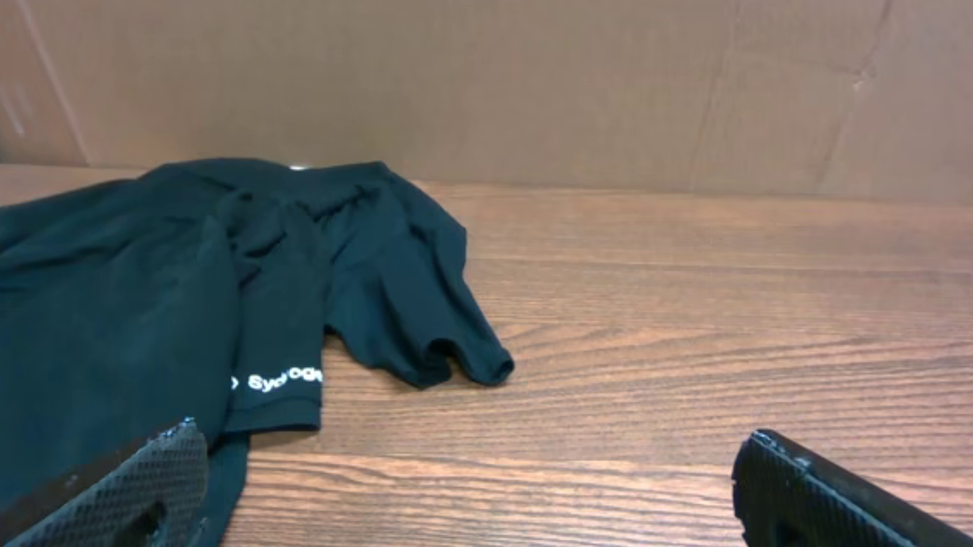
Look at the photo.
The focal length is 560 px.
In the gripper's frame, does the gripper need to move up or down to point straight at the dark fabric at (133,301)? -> down
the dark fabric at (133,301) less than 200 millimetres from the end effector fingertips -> no
